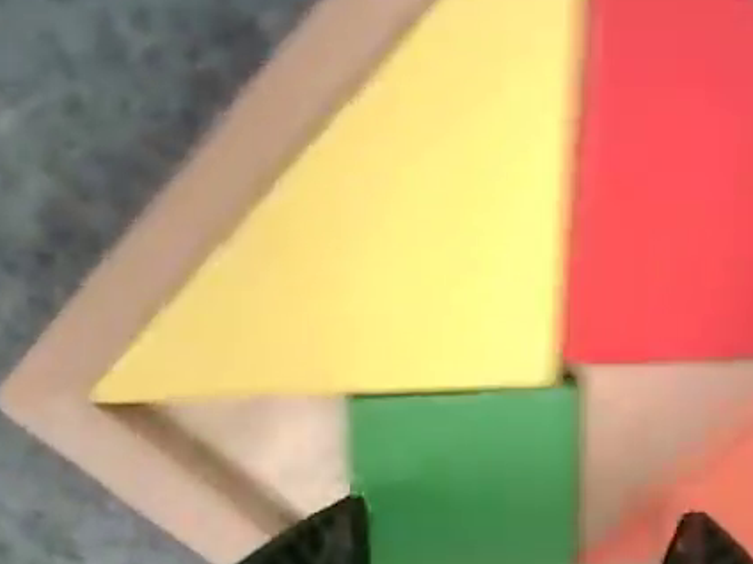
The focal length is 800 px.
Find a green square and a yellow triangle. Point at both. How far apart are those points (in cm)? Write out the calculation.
Green square: at (466, 488), depth ≈ 13.2 cm
Yellow triangle: at (388, 240), depth ≈ 11.7 cm
Offset across the image ≈ 4.0 cm
Depth offset = 13.2 - 11.7 = 1.5 cm
Distance = sqrt(offset across the image^2 + depth offset^2) = sqrt(4.0^2 + 1.5^2) = 4.3 cm
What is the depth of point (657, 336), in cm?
12.6
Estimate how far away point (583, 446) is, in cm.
13.4
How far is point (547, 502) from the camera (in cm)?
13.3
